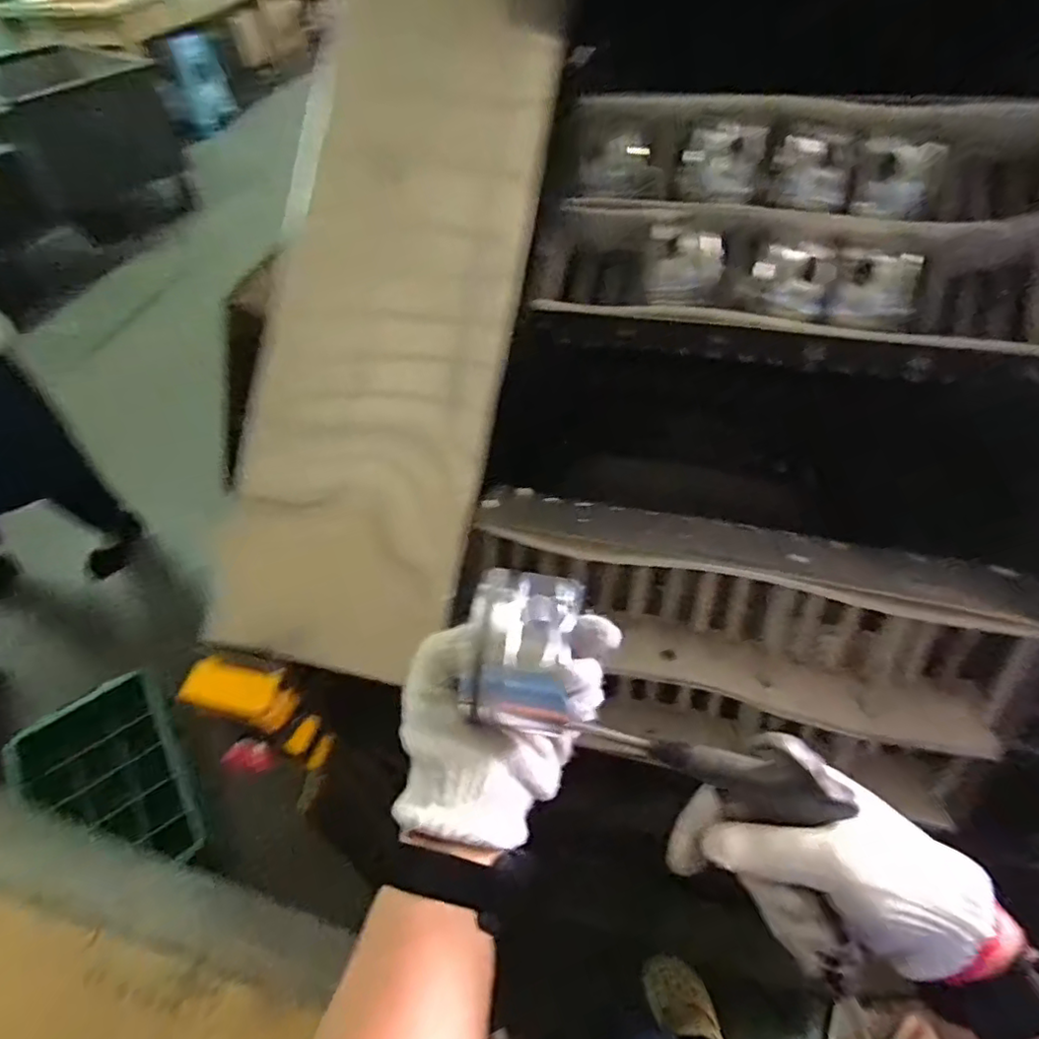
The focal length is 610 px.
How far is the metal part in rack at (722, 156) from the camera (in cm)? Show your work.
Opposite edges: (678, 156), (764, 156)
True size ≈ 7.5 cm
Apparent size = 764 − 678 = 86 px
Depth = focal length × true size / apparent size = 610 × 7.5 / 86 = 53.2 cm
